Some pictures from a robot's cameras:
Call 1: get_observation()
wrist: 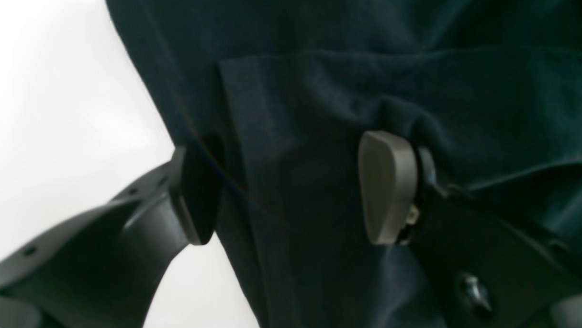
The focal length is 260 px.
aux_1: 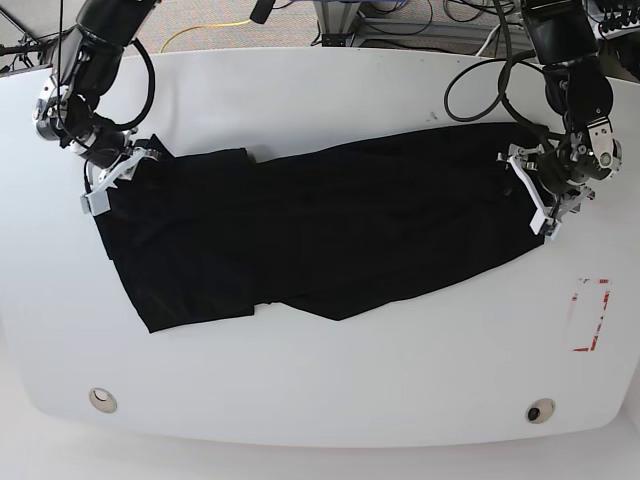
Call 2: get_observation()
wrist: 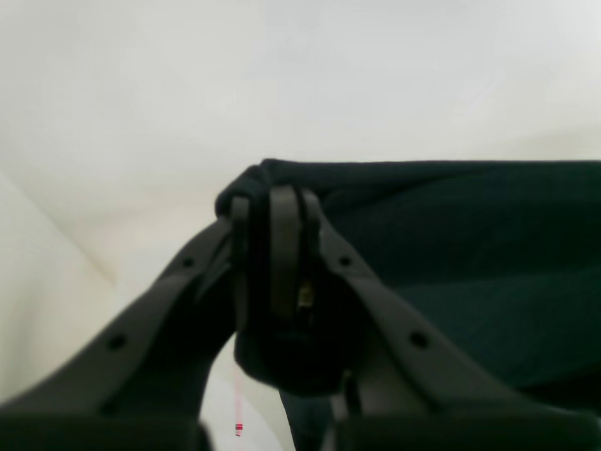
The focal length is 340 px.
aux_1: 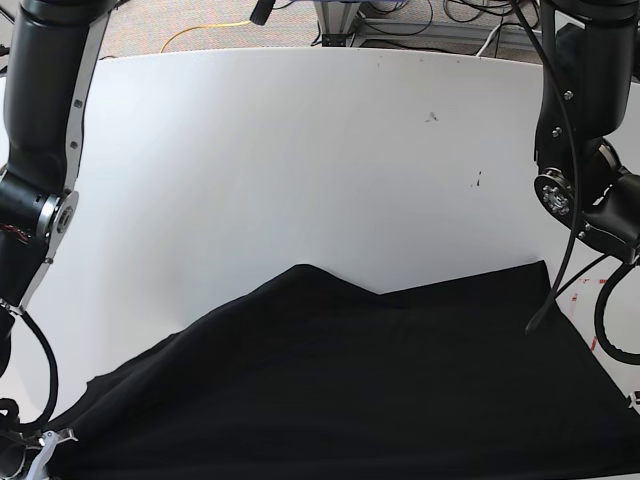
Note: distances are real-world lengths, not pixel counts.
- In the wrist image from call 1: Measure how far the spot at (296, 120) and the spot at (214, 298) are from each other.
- 0.108 m
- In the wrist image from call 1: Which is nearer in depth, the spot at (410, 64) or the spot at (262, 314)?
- The spot at (410, 64)
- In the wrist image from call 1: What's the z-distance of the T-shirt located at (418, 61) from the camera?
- 0.106 m
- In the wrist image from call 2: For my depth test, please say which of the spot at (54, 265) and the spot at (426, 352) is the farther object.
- The spot at (54, 265)
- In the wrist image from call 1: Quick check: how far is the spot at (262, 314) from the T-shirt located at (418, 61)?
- 0.141 m
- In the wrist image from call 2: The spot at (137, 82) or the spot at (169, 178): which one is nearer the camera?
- The spot at (137, 82)
